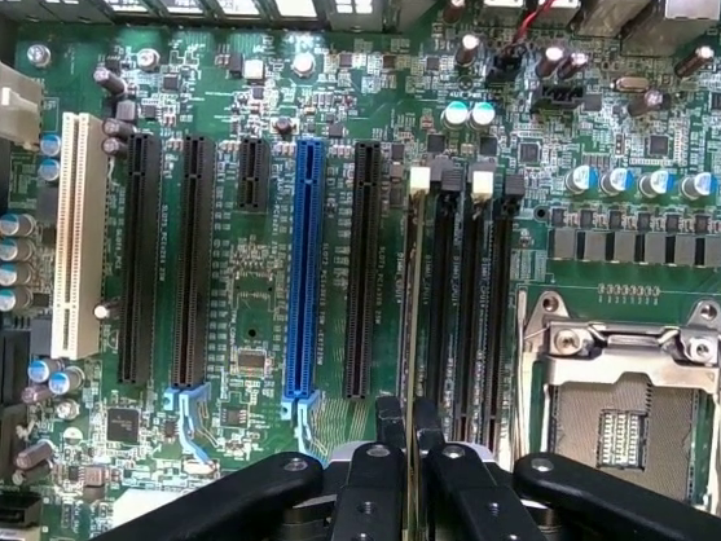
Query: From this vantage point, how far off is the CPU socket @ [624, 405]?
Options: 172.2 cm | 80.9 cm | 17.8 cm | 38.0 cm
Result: 17.8 cm
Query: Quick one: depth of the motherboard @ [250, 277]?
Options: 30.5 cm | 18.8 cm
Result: 18.8 cm
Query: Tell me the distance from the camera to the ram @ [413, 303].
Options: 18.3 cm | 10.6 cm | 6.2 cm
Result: 18.3 cm
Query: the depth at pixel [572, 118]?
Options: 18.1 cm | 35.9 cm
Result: 18.1 cm
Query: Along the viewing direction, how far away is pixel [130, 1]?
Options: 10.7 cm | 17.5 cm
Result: 17.5 cm
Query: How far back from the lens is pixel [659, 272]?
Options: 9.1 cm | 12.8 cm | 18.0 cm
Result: 18.0 cm
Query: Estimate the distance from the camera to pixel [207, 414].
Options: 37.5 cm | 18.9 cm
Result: 18.9 cm
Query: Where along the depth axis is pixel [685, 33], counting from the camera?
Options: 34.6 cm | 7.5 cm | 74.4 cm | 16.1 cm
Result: 16.1 cm
